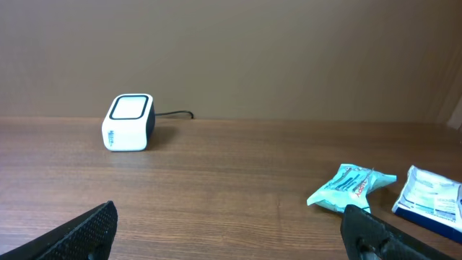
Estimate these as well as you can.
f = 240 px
does the gripper need to shift left to line up with the scanner
(1) Yes (2) No
Answer: 1
After going 83 millimeters forward, am I still short of the teal packet?
(1) Yes (2) No
Answer: 1
The teal packet, left or right of the fingertips, and how much?
(1) left 180 millimeters (2) right 180 millimeters
Answer: 2
How far is the scanner in front of your fingers, counting only the direction they point?
(1) 687 millimeters (2) 366 millimeters (3) 195 millimeters
Answer: 2
